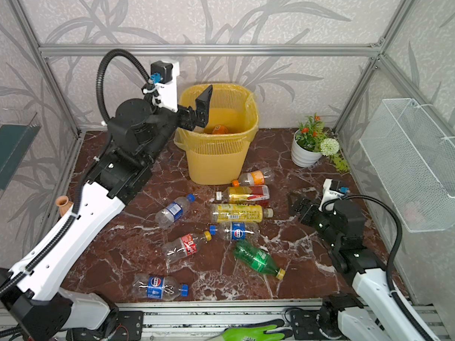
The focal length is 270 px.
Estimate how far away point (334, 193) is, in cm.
71.4
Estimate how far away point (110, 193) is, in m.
0.443
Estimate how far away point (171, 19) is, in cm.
90.4
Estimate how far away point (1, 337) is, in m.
0.440
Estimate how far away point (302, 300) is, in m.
0.811
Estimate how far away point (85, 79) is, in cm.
107.1
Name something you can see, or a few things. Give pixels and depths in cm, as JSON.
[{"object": "green plastic bottle", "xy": [259, 259], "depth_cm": 81.1}, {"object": "Pepsi bottle", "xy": [231, 231], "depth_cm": 87.3}, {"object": "clear bottle blue cap", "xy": [173, 212], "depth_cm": 91.6}, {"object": "potted artificial flower plant", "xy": [312, 140], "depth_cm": 100.0}, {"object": "white wire mesh basket", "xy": [439, 194], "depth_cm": 61.8}]
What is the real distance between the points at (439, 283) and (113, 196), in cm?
92.0
